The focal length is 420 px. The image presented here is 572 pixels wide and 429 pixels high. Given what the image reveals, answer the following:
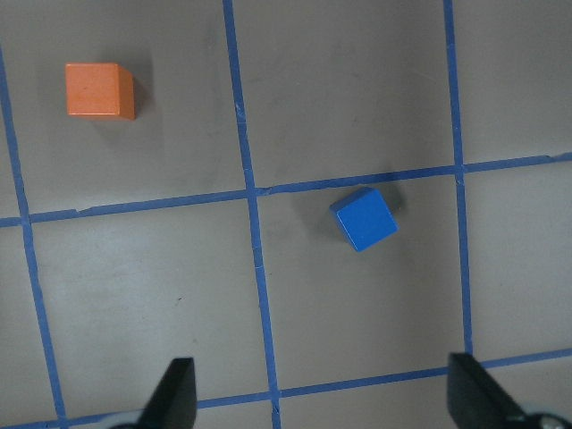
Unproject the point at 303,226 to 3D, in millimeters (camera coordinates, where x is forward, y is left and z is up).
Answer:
(468, -17, -14)

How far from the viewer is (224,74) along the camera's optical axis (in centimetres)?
44.4

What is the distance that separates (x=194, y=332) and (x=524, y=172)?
0.42m

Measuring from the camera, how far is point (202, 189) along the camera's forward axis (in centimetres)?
45.6

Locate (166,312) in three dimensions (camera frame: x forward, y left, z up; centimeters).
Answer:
(46.8, 13.6, -11.0)

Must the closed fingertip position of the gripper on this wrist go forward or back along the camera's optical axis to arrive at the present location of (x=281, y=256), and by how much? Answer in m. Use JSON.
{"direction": "forward", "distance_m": 0.310}

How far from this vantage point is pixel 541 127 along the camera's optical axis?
47.4 cm

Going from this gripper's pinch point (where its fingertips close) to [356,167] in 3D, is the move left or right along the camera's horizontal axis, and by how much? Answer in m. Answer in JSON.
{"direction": "right", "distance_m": 0.064}

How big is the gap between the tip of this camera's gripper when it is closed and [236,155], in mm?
325

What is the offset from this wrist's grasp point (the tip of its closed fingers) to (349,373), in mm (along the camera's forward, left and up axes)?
(331, -60, -130)

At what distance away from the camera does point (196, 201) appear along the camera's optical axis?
1.498 ft

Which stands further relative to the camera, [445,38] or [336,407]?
[336,407]

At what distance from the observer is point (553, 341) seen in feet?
1.65

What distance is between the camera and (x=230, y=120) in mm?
450

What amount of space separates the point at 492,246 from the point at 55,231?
1.612 ft

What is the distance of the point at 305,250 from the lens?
0.47 m

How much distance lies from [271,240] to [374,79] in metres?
0.21

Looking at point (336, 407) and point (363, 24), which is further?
point (336, 407)

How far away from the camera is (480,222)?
48.1 centimetres

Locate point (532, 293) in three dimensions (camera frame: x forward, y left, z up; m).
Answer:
(0.495, -0.292, -0.095)

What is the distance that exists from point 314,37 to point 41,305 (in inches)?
16.44

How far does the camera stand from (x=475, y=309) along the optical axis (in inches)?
19.41

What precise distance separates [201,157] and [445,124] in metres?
0.27

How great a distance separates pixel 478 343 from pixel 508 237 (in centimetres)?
13.2

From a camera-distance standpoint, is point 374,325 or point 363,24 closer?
point 363,24
